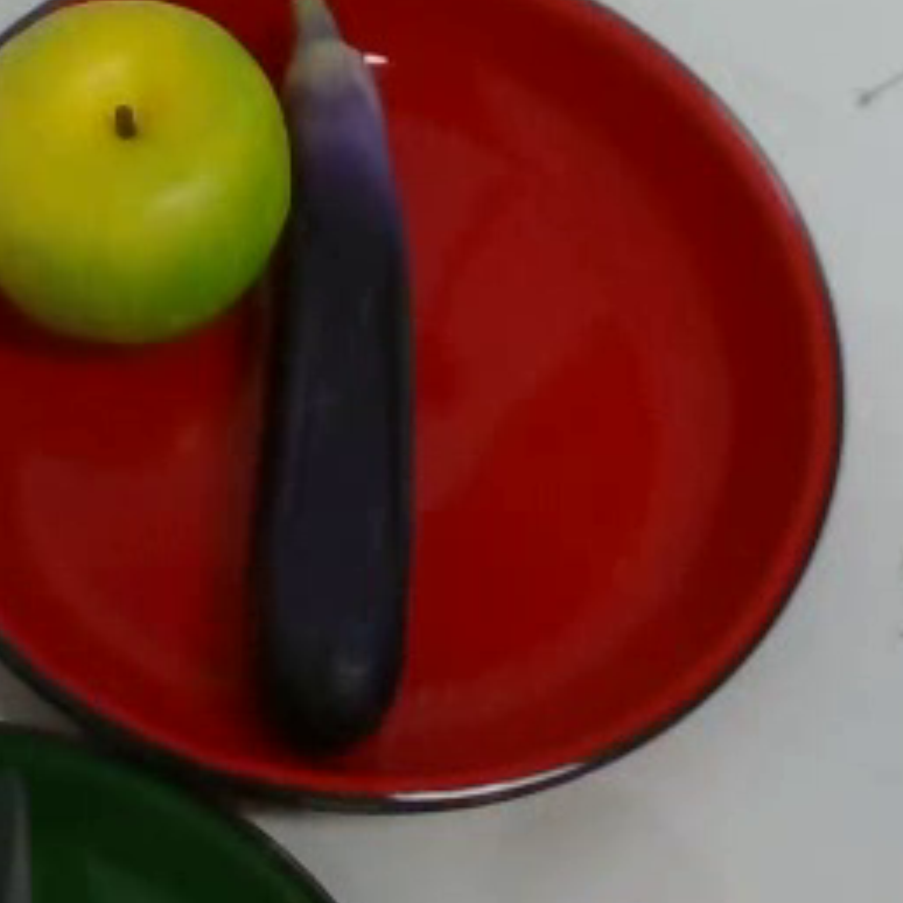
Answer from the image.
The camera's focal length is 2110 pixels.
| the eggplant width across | 3.3 centimeters |
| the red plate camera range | 54.4 centimeters |
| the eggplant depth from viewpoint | 48.1 centimeters |
